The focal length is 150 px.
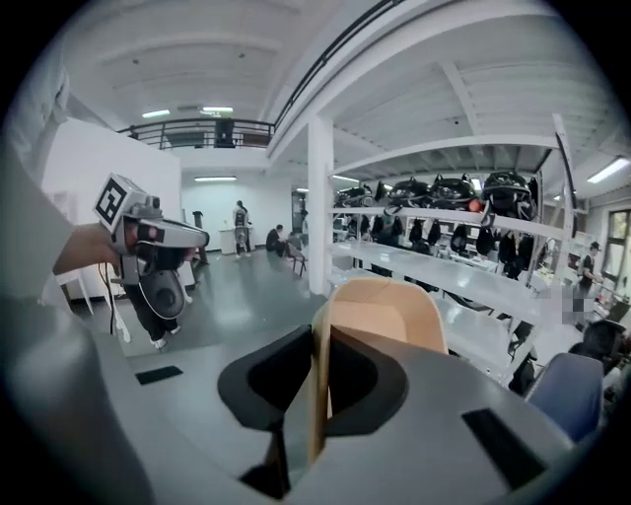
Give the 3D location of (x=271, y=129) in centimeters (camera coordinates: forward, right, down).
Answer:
(345.3, -123.9, -352.0)

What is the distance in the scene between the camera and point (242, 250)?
4.395 m

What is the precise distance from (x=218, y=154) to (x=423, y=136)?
454.5cm

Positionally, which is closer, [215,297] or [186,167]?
[215,297]

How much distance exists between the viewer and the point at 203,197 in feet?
12.456

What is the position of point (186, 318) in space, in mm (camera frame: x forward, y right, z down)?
(1402, -1567, 797)

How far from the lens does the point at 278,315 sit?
1.652 m

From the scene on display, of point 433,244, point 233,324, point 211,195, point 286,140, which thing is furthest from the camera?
point 211,195

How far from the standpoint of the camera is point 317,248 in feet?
6.223

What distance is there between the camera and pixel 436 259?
1.196m

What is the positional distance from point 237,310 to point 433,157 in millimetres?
2488

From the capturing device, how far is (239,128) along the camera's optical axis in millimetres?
3172

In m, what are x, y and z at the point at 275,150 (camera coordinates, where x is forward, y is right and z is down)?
(2.949, -0.900, -2.338)

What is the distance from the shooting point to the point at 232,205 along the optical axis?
428.1cm

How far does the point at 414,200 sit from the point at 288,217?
4.710m

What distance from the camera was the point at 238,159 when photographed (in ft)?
10.651

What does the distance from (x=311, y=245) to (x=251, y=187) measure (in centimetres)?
371.3

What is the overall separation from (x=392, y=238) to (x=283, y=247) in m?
3.399

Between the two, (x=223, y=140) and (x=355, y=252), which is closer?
(x=355, y=252)

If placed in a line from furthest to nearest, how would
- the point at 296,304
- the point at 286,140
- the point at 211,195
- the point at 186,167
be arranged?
the point at 211,195, the point at 186,167, the point at 286,140, the point at 296,304

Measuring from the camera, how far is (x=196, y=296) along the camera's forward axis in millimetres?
1888

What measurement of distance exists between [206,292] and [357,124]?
3.678 metres

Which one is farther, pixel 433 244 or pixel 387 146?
pixel 387 146
